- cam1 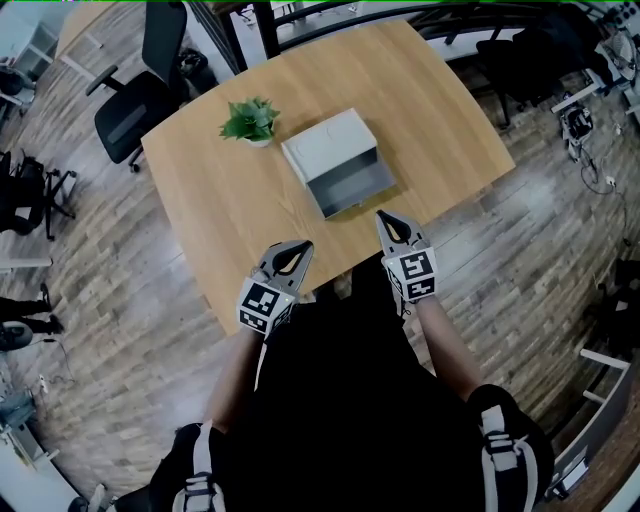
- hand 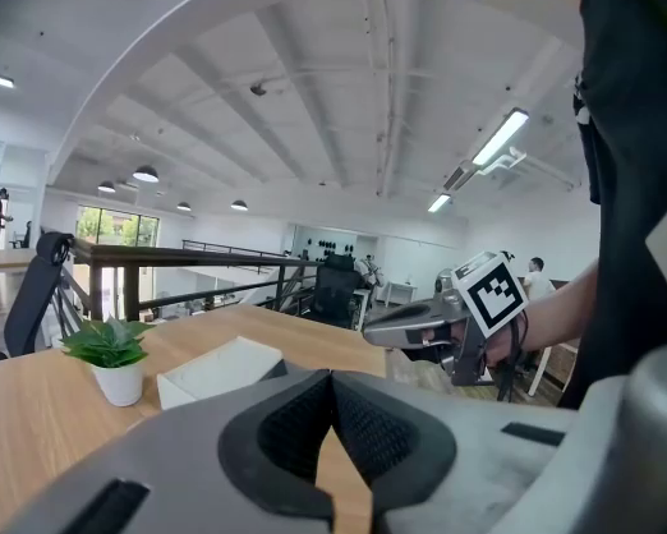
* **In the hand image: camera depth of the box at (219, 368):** 0.33 m
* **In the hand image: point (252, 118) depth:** 3.18 m
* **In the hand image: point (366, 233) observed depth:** 5.63 m
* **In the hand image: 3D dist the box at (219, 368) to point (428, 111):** 3.68 m
